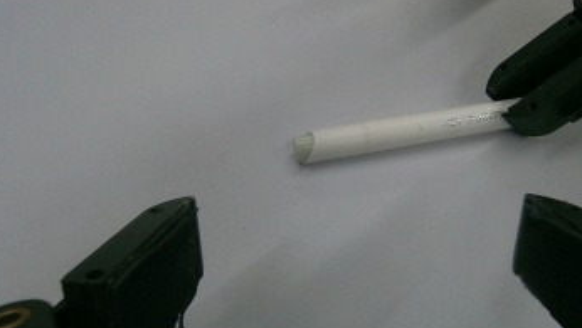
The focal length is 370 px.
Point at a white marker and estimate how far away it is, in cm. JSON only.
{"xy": [342, 142], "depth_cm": 14.9}
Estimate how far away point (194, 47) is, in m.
0.183
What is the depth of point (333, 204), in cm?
14.3
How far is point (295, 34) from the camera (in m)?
0.190
